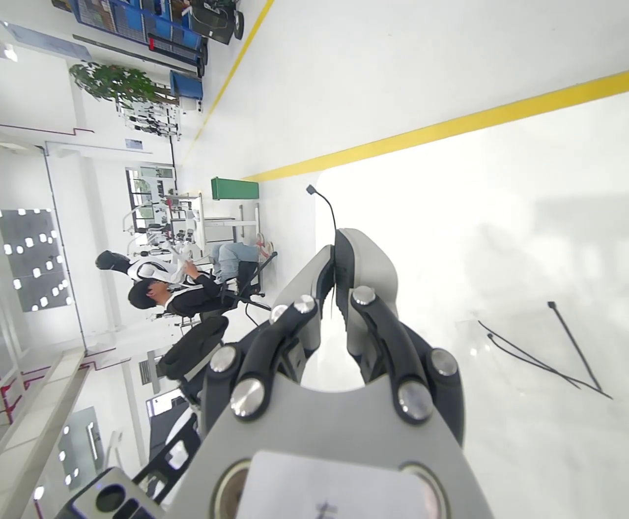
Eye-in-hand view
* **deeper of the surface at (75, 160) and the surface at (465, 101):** the surface at (75, 160)
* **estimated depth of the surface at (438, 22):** 89 cm
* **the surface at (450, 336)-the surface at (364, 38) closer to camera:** the surface at (450, 336)
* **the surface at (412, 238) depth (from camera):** 32 cm
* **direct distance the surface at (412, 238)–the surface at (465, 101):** 82 cm
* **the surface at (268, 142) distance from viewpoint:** 223 cm
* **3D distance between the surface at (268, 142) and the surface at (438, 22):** 174 cm
